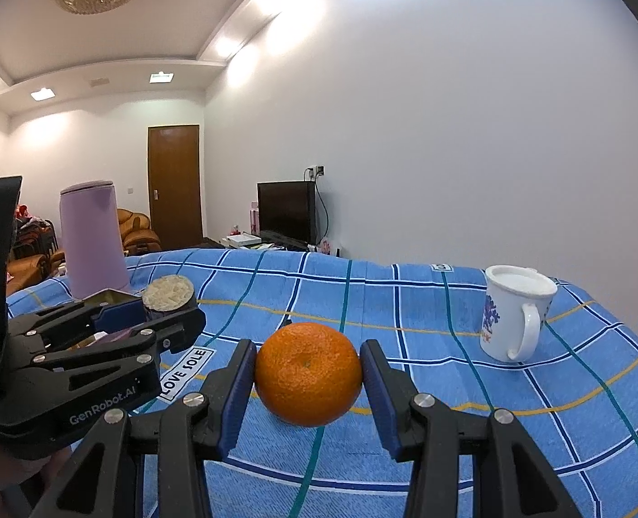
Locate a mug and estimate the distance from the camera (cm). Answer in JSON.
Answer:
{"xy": [514, 311], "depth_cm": 24.5}

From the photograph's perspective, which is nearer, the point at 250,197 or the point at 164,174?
the point at 250,197

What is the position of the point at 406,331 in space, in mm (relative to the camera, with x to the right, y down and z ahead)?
(117, 95, 346)

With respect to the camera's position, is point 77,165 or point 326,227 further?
point 77,165

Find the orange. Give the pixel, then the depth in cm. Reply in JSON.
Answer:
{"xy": [309, 373], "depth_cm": 9.9}

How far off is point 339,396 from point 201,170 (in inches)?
188.27

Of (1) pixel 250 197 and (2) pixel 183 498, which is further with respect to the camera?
(1) pixel 250 197

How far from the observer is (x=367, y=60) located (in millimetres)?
1414

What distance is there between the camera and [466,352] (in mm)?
285

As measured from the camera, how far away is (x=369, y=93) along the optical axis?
4.810 feet

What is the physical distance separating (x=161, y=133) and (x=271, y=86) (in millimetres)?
2489

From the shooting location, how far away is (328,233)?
198.6cm

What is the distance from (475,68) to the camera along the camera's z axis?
0.941 metres

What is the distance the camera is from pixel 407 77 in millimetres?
1246

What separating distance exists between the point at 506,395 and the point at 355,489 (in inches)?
7.05

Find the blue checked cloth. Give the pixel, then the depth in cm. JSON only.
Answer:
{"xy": [394, 298], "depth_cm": 39.3}

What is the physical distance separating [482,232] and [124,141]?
15.294 ft

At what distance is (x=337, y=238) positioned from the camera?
6.291 ft

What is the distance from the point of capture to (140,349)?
0.352ft

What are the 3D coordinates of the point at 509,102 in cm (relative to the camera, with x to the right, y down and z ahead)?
(84.9, -70.5, 87.1)
